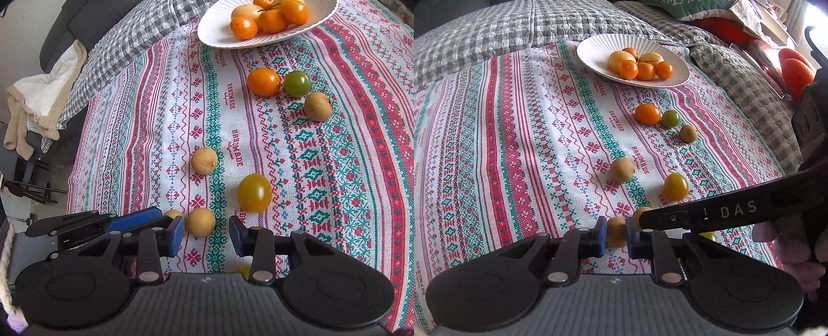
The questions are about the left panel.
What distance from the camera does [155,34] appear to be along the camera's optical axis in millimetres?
345

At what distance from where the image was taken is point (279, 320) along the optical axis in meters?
0.036

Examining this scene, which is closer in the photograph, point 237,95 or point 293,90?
point 293,90

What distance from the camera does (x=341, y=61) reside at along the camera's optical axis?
13.9cm

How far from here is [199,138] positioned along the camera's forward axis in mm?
217

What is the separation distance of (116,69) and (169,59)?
23.8cm

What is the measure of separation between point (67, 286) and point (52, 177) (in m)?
2.842

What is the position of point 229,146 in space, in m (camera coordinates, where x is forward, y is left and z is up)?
(0.189, -0.024, 0.029)

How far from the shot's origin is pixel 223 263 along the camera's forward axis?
15.8cm

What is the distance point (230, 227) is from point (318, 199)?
73 mm

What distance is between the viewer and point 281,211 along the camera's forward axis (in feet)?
0.476

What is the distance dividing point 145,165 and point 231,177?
0.128 meters

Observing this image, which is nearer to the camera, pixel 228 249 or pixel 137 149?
pixel 228 249

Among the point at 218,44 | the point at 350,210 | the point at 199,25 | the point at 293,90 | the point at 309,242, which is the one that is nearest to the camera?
the point at 309,242

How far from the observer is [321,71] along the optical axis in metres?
0.150

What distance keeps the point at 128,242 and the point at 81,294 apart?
0.148 feet

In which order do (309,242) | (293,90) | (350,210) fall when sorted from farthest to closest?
(293,90) > (350,210) > (309,242)

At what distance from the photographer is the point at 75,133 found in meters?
0.763

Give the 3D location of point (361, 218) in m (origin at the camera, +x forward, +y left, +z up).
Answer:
(0.104, -0.115, -0.032)

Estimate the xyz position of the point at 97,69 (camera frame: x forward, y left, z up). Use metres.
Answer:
(0.462, 0.336, 0.330)

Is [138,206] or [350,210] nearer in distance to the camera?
[350,210]

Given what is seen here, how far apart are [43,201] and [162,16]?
261.8cm

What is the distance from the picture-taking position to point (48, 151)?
3.316ft
